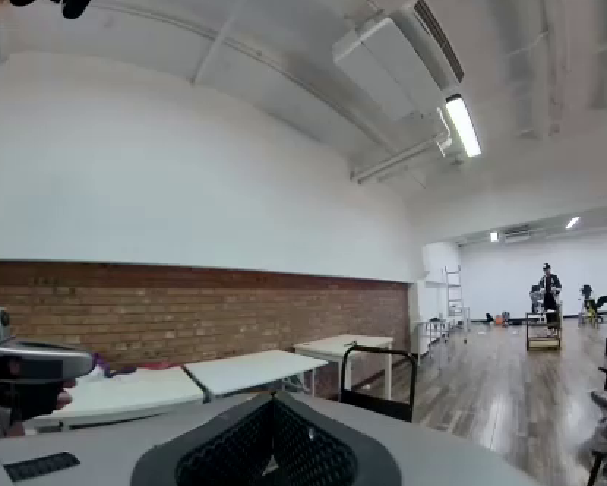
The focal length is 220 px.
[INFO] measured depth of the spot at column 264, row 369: 119 cm
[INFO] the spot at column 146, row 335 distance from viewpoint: 113 cm
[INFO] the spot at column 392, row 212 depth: 382 cm
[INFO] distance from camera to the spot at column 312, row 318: 217 cm
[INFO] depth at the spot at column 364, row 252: 288 cm
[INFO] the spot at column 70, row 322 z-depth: 84 cm
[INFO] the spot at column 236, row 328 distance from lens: 158 cm
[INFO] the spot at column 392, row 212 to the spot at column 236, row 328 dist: 326 cm
